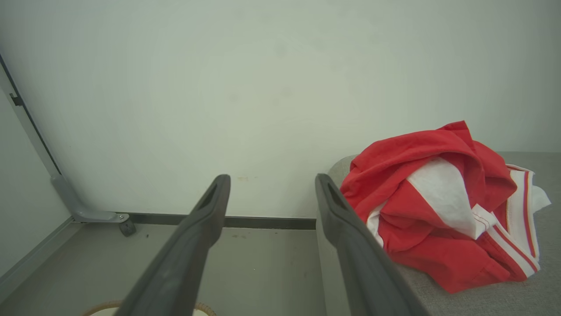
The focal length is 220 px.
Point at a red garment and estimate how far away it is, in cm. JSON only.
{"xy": [435, 193], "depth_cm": 19.3}
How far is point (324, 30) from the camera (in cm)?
45.4
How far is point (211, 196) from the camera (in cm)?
9.3
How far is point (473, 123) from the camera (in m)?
0.509
